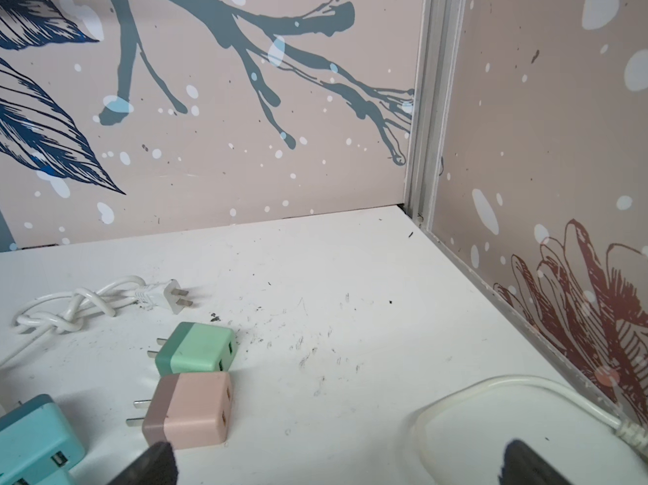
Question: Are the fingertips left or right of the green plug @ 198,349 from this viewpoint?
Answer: right

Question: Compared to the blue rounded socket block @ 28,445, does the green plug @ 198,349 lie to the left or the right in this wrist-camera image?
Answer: right

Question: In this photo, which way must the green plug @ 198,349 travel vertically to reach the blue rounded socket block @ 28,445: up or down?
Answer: down

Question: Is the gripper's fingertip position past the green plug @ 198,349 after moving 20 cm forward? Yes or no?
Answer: Yes.

